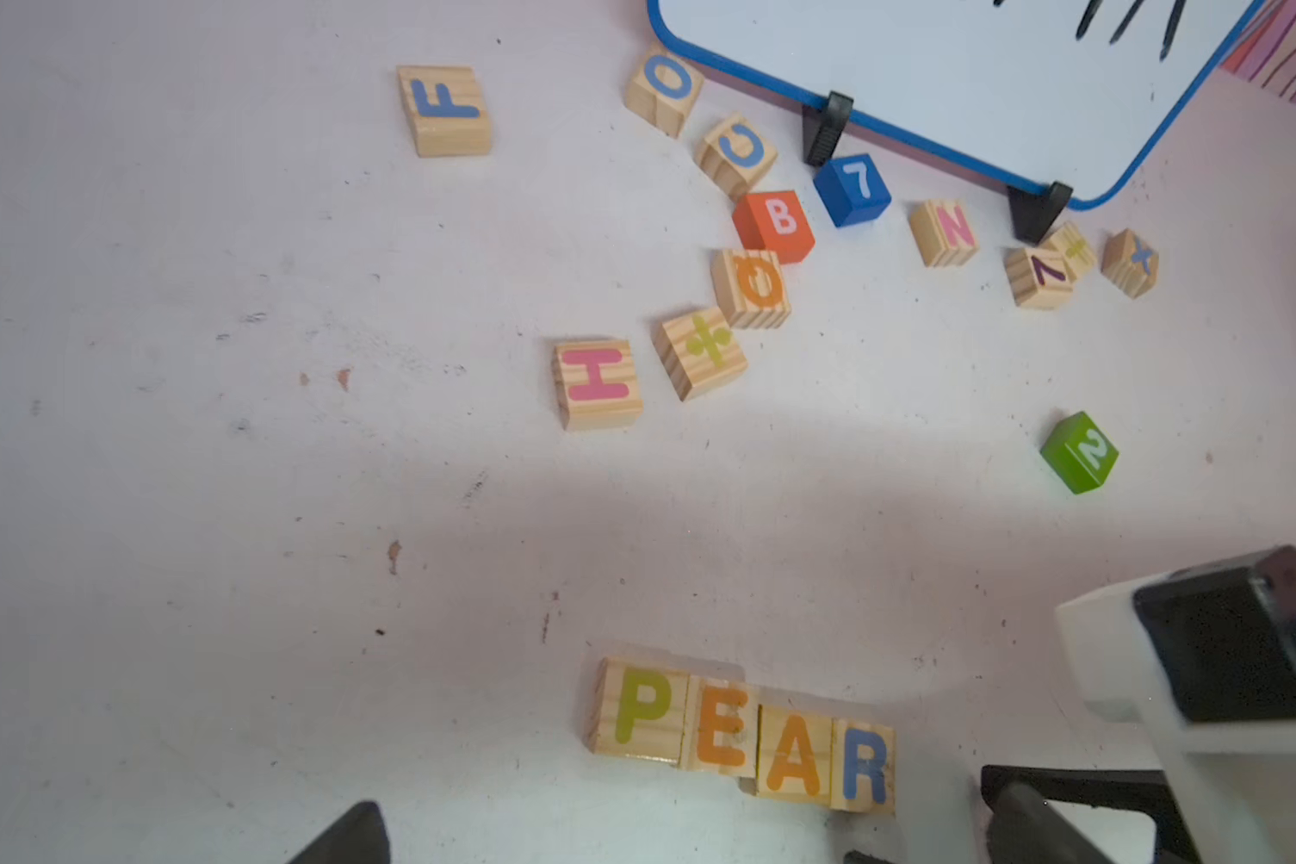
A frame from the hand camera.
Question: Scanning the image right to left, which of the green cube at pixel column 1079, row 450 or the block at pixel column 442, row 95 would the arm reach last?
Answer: the block

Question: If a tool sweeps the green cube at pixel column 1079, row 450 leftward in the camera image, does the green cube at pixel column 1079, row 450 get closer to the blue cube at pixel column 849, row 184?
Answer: yes

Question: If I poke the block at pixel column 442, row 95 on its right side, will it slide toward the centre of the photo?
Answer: no

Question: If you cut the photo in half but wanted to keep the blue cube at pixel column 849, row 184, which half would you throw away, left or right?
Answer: left

